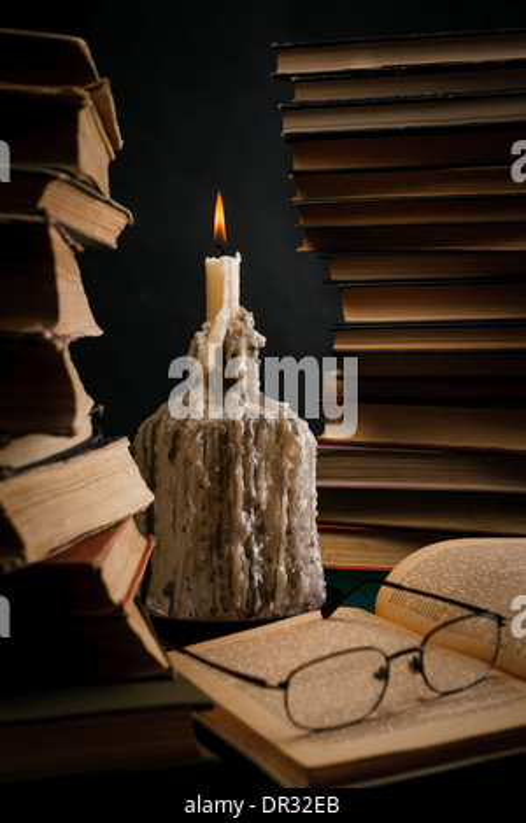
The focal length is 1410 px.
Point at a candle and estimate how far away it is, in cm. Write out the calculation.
Position in the image: (228, 482)
Edges: (218, 198), (235, 619)
Size in the image = √((235 - 218)² + (619 - 198)²) = 421 px
Actual size ≈ 25.9 cm
Depth = focal length × actual size / size in the image = 1410 × 25.9 / 421 = 86.7 cm
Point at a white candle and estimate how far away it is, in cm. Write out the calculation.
Position in the image: (221, 286)
Edges: (213, 321), (225, 254)
Size in the image = √((225 - 213)² + (321 - 254)²) = 68 px
Actual size ≈ 4.3 cm
Depth = focal length × actual size / size in the image = 1410 × 4.3 / 68 = 89.2 cm
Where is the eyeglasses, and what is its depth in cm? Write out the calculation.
Position in the image: (370, 668)
Edges: (177, 650), (500, 629)
Size in the image = √((500 - 177)² + (650 - 629)²) = 324 px
Actual size ≈ 17.4 cm
Depth = focal length × actual size / size in the image = 1410 × 17.4 / 324 = 75.7 cm
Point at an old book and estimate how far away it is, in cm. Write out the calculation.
Position in the image: (402, 182)
Edges: (295, 186), (512, 179)
Size in the image = √((512 - 295)² + (186 - 179)²) = 217 px
Actual size ≈ 16.1 cm
Depth = focal length × actual size / size in the image = 1410 × 16.1 / 217 = 104.6 cm
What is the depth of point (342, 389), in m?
1.06
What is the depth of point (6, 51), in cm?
69.8
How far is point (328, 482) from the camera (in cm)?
105.6
